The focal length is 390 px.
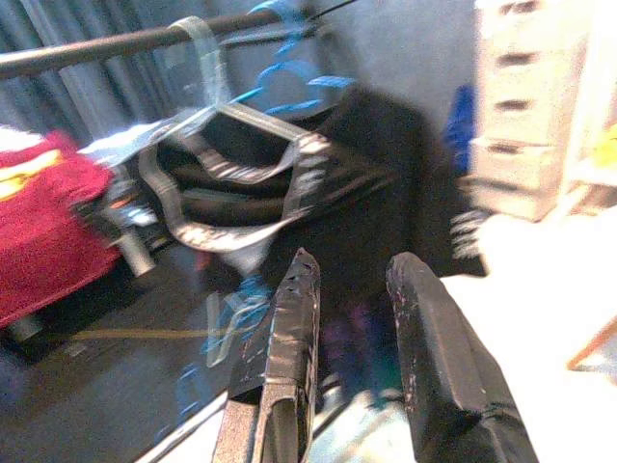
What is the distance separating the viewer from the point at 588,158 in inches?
48.00

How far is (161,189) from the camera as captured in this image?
0.472 m

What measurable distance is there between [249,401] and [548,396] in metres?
1.041

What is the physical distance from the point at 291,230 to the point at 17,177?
4.218 feet

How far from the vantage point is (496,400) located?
2.41 inches

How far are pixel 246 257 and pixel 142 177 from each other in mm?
157

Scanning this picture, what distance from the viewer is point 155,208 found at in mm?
493

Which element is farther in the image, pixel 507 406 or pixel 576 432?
pixel 576 432

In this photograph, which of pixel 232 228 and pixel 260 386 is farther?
pixel 232 228

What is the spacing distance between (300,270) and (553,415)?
3.297 ft

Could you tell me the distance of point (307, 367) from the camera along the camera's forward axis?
6.5 cm

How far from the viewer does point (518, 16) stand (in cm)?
112.5

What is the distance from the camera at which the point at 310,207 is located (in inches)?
17.17

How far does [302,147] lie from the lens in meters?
0.410

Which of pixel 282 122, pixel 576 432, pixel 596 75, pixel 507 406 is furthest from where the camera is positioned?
pixel 596 75

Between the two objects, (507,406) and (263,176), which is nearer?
(507,406)

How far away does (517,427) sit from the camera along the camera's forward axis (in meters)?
0.062

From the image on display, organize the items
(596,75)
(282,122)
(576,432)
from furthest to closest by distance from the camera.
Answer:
(596,75) > (576,432) > (282,122)

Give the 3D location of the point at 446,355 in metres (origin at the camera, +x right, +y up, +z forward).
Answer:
(0.023, -0.021, 0.067)

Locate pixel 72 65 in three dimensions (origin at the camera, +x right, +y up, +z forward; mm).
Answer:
(-212, 148, 346)

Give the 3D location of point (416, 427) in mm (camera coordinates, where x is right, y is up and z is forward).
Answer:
(20, -37, 74)

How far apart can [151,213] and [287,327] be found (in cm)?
48.0

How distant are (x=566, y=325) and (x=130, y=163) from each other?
107.7 cm
